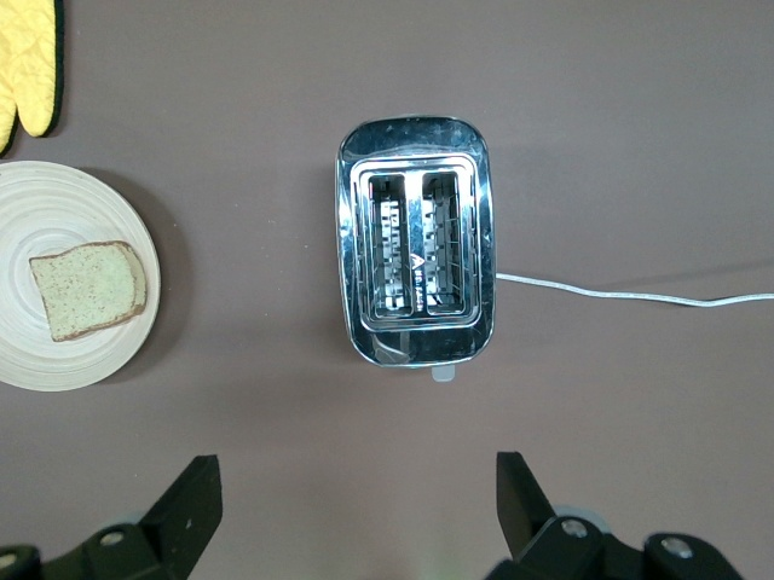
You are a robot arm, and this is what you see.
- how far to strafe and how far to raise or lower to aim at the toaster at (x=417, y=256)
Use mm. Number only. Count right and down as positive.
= (41, -59)
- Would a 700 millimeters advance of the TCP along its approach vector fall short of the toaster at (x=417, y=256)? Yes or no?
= no
